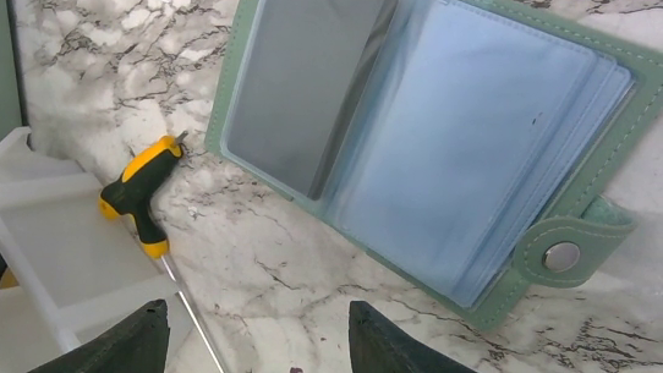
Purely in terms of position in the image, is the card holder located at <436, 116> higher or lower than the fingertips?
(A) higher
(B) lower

(A) higher

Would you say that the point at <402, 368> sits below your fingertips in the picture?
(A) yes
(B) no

(A) yes

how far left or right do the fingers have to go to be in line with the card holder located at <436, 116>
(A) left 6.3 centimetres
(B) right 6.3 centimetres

(B) right 6.3 centimetres

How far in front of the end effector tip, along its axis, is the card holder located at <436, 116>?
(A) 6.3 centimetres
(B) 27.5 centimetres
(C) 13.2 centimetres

(A) 6.3 centimetres

